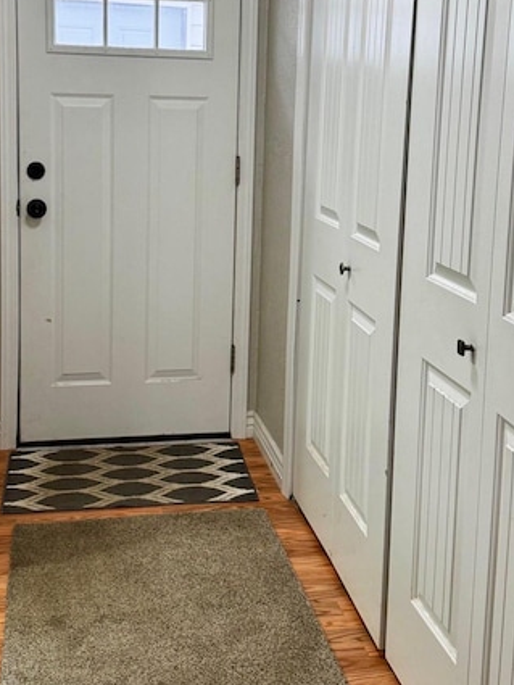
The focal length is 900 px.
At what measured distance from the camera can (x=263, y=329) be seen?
11.5 ft

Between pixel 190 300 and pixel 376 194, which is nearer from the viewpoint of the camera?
pixel 376 194

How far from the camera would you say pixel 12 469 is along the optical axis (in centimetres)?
334

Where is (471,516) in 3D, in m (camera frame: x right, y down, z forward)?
(0.42, 0.33, 1.85)

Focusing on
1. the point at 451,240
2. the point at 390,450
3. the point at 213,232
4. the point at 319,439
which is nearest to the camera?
the point at 451,240

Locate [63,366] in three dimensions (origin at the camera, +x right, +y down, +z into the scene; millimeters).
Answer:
(-739, 87, 3491)

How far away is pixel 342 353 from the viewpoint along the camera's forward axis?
2.60 metres

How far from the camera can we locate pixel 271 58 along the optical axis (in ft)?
10.7

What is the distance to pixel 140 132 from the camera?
332 cm

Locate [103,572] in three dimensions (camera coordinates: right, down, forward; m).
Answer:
(-0.44, 0.65, 2.70)

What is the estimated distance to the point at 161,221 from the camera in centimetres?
343

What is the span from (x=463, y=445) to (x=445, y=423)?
0.09 meters

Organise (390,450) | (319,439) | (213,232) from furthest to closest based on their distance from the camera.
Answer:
1. (213,232)
2. (319,439)
3. (390,450)

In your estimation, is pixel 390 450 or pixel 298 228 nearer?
pixel 390 450

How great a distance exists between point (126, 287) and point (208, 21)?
3.47 feet

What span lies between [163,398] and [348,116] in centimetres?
155

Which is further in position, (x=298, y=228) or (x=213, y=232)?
(x=213, y=232)

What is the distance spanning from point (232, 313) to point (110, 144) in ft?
2.68

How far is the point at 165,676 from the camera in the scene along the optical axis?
7.43 ft

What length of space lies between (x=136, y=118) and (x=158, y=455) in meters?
1.28

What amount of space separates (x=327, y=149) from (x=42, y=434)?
1.65 meters

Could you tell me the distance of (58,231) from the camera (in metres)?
3.34

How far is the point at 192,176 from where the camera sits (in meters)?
3.41
